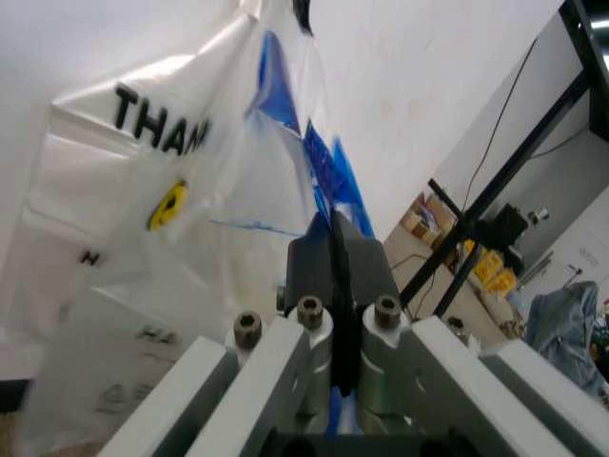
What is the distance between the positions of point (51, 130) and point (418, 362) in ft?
1.122

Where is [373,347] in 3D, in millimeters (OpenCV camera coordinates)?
(19, 24, 86)

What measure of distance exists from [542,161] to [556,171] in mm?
201

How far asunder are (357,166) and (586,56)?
100.2cm

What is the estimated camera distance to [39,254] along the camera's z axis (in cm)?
31.3

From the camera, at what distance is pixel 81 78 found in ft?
0.942

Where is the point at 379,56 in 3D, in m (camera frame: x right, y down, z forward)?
(0.111, -0.190, 0.451)

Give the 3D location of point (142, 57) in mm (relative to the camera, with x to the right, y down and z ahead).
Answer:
(-158, -127, 300)

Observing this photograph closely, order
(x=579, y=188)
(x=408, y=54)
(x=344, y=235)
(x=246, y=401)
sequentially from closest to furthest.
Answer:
1. (x=246, y=401)
2. (x=344, y=235)
3. (x=408, y=54)
4. (x=579, y=188)

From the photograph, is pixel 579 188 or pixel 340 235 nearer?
pixel 340 235

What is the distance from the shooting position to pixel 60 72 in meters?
0.280

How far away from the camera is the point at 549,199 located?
4276 mm

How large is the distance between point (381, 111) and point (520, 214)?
4642mm

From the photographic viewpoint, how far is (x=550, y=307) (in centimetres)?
174.0

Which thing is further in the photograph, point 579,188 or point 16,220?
point 579,188

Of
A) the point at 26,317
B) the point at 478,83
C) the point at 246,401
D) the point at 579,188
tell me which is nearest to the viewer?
the point at 246,401

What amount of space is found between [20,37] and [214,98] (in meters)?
0.164

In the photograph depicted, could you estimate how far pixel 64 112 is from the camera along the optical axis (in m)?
0.277

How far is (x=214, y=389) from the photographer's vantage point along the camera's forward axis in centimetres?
7.1

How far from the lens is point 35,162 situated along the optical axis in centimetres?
28.6

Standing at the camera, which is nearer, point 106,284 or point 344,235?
point 344,235

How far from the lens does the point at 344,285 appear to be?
0.104 metres

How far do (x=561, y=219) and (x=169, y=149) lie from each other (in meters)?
5.274
